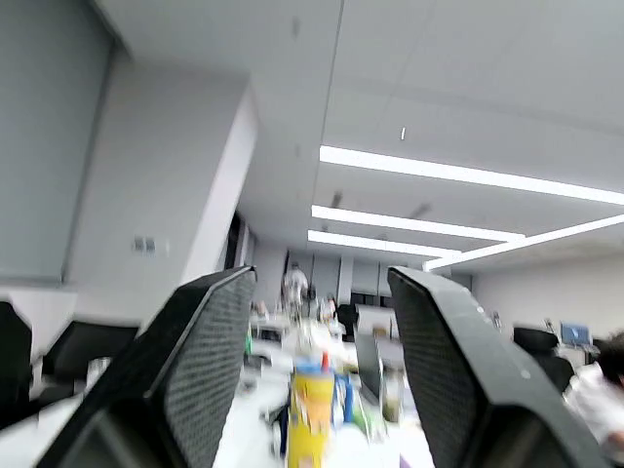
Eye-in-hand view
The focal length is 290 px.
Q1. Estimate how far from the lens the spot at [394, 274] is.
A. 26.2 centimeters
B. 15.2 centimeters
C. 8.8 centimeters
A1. C.

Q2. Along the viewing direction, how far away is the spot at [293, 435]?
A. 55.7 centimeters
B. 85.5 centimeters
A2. A.

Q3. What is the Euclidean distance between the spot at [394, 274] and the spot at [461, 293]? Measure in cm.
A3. 2.2 centimeters

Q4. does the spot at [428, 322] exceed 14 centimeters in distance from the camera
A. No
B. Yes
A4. A.

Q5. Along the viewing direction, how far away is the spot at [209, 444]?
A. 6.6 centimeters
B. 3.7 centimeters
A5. A.

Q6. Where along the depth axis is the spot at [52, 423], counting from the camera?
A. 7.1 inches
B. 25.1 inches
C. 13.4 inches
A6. B.

